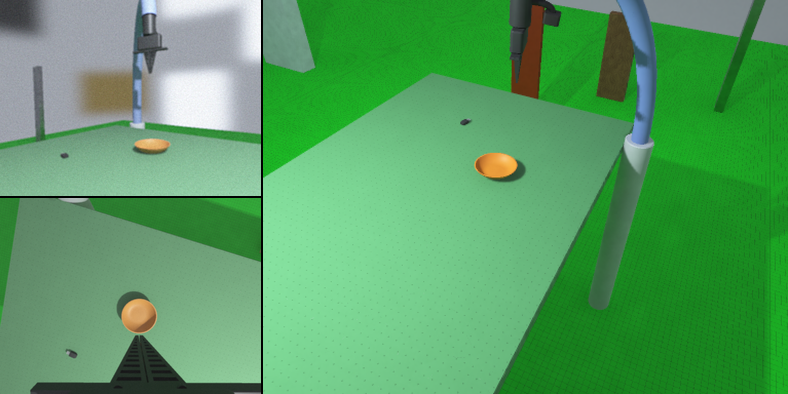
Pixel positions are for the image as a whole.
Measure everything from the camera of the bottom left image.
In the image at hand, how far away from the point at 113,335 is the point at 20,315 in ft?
1.120

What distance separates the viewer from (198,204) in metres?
1.112

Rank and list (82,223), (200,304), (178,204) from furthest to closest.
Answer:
1. (178,204)
2. (200,304)
3. (82,223)

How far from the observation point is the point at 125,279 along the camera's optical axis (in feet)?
1.327

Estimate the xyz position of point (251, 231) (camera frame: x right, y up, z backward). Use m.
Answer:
(1.168, 0.628, -1.138)

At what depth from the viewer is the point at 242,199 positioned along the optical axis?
1104 mm

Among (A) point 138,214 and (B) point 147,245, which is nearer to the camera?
(B) point 147,245

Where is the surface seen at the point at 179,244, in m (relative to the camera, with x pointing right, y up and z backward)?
(0.161, 0.170, -0.389)

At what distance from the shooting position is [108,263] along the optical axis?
0.398 meters

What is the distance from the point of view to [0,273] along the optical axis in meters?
1.208

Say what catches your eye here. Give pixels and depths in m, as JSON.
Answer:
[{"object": "USB stick", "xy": [72, 354], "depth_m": 0.430}, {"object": "bowl", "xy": [139, 316], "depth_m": 0.417}]

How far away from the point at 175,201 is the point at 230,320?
3.930ft

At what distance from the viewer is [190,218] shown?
1.128 meters

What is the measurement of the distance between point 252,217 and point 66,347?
1.817m

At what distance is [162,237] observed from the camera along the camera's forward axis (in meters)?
0.386

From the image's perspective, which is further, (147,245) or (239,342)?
(239,342)

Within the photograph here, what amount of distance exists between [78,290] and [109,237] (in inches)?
8.11

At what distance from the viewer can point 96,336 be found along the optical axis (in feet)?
1.417
